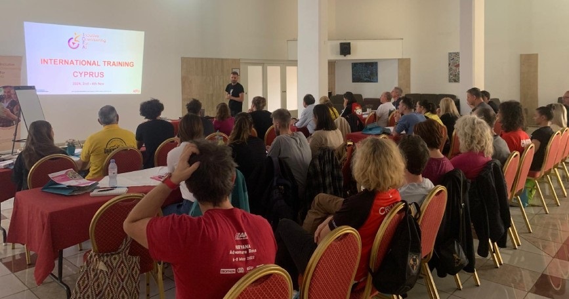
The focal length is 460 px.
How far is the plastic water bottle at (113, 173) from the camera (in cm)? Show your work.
Edges: (112, 159), (112, 187)
Physical span: about 22.5 cm
Span in pixels = 187 - 159 = 28 px
Depth = focal length * physical span / span in pixels = 460 * 22.5 / 28 = 369.6 cm
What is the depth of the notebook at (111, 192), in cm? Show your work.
Edges: (90, 192), (127, 190)
Physical span: about 27.1 cm
Span in pixels = sqrt((127 - 90)^2 + (192 - 190)^2) = 37 px
Depth = focal length * physical span / span in pixels = 460 * 27.1 / 37 = 336.9 cm
